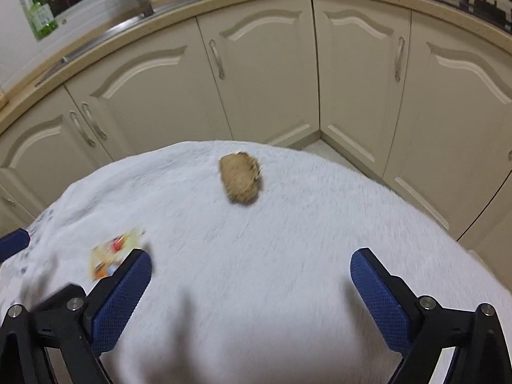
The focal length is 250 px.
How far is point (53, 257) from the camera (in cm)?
18.5
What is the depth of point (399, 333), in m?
0.061
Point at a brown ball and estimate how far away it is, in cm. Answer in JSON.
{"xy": [239, 168], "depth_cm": 18.3}
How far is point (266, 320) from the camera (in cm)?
12.9
